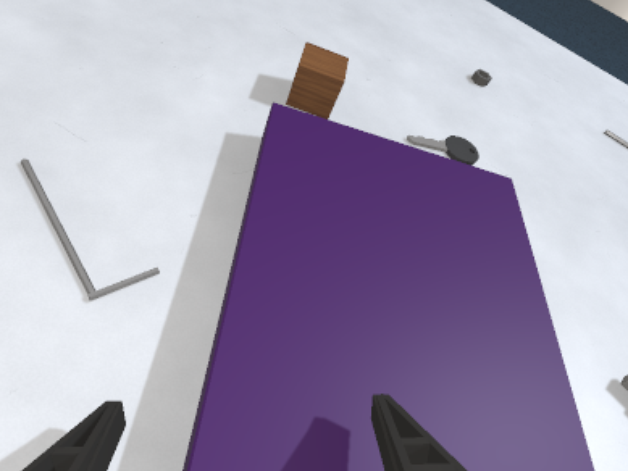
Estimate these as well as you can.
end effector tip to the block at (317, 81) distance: 18.9 cm
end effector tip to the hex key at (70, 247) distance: 9.6 cm
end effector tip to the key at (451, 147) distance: 22.4 cm
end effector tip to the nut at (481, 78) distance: 32.8 cm
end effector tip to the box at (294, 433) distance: 1.6 cm
